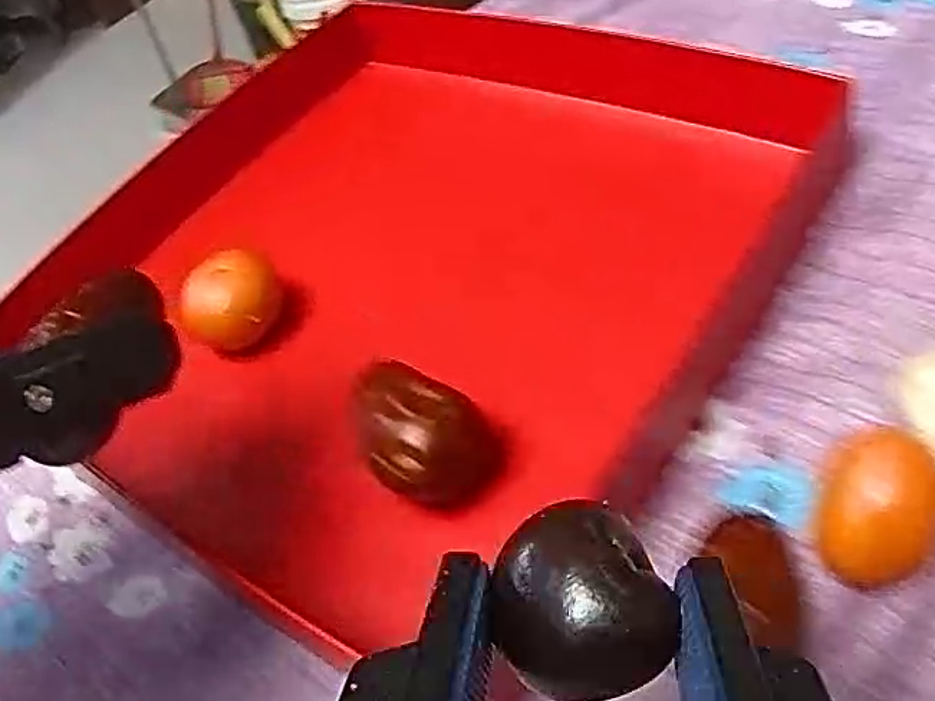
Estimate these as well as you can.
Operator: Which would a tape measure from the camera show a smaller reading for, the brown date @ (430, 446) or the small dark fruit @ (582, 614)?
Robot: The small dark fruit
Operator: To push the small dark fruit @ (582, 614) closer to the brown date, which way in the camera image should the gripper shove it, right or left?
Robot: Left
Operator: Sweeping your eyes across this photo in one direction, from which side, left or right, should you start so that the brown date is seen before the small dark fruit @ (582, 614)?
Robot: Left
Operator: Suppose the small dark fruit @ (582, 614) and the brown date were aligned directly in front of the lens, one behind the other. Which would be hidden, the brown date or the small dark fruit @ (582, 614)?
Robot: The brown date
